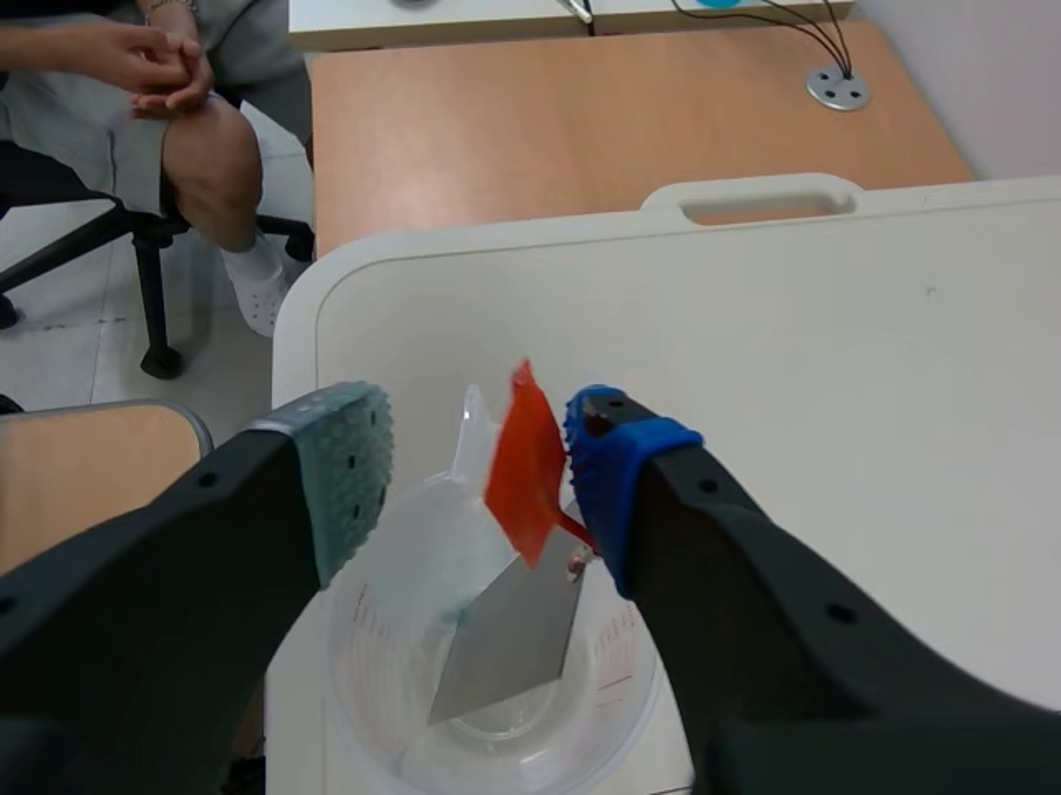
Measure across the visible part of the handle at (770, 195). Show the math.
Real size ~ 12.4 cm
Endpoints: (647, 200), (862, 193)
Apparent size = sqrt((862 - 647)**2 + (200 - 193)**2) = 215 px
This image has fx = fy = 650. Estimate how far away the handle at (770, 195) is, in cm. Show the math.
Distance = focal length * real size / apparent size = 650 * 12.4 / 215 = 37.5 cm
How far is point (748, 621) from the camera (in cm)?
6.1
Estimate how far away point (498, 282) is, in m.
0.326
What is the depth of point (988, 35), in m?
0.654
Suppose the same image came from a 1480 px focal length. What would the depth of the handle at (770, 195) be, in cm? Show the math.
Distance = focal length * real size / apparent size = 1480 * 12.4 / 215 = 85.4 cm
